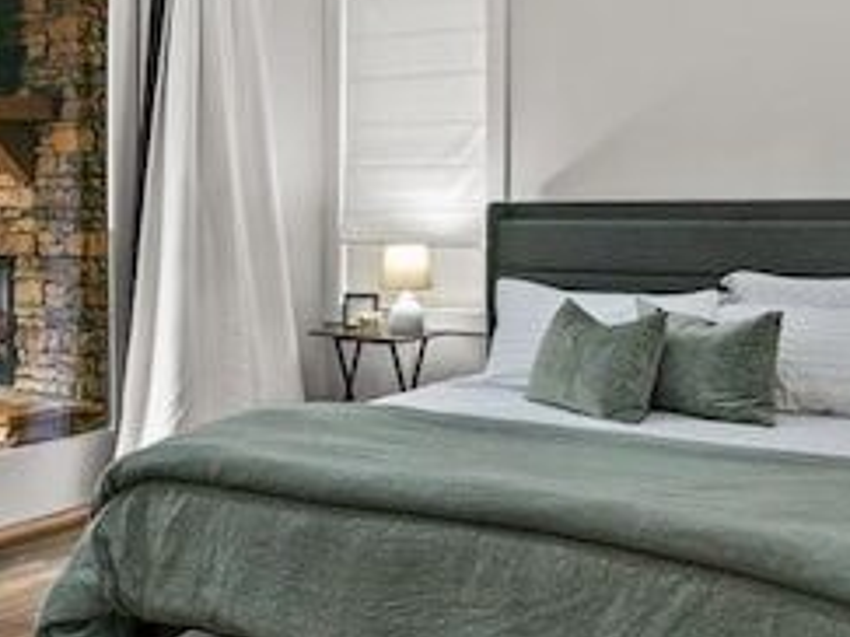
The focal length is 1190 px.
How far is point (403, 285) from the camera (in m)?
4.59
